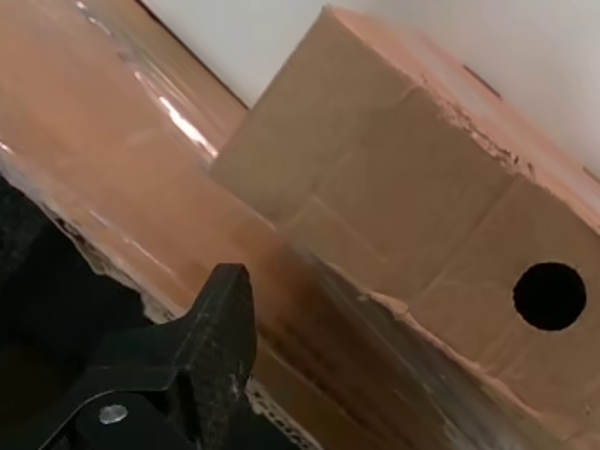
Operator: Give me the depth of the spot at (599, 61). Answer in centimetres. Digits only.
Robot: 36.8
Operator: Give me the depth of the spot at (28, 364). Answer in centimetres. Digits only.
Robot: 51.9
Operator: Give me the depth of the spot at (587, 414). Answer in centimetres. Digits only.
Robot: 18.0
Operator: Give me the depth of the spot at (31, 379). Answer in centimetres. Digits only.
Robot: 51.5
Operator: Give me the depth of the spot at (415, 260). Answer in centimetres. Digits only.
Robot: 18.2
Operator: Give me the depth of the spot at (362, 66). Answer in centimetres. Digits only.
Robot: 17.5
